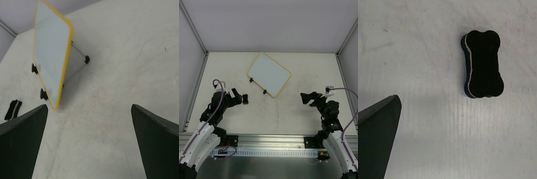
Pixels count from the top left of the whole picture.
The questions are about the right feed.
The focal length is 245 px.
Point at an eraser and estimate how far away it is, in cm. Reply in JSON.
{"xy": [483, 63], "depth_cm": 25.2}
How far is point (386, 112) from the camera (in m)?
0.128
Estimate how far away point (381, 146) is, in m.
0.120
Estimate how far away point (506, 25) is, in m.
0.287
